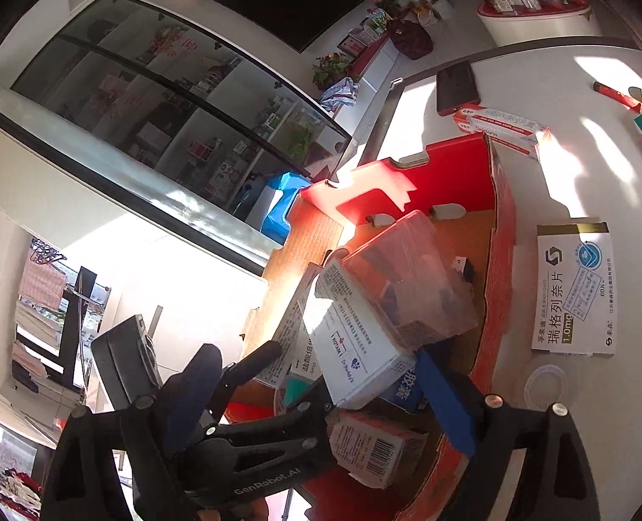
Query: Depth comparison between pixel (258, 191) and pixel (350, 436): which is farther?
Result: pixel (258, 191)
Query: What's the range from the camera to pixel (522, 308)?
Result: 15.7 cm
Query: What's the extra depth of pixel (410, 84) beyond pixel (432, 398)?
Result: 35.5 cm
